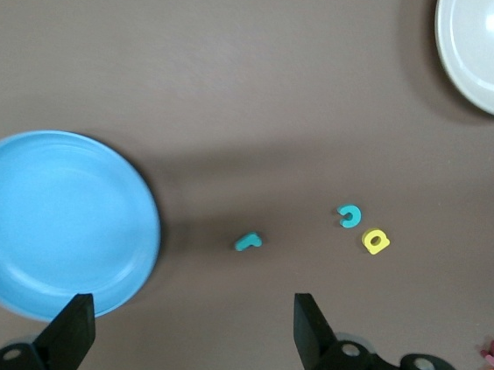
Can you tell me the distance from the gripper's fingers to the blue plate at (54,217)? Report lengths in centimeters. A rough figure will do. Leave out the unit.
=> 24
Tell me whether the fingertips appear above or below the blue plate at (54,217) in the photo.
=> below
